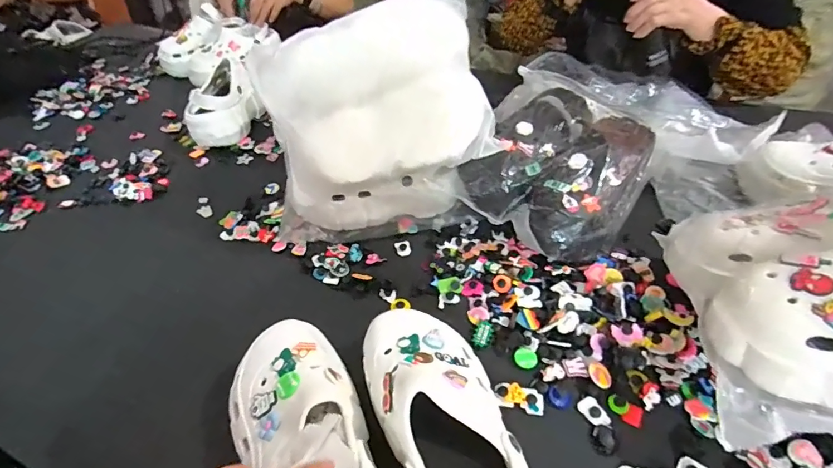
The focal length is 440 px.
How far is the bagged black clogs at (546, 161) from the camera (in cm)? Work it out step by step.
Edge pixels: (495, 112), (640, 195)
Physical span ≈ 23.9 cm
Apparent span = √((640 - 495)² + (195 - 112)²) = 167 px
Distance = focal length · physical span / apparent span = 440 · 23.9 / 167 = 63.0 cm
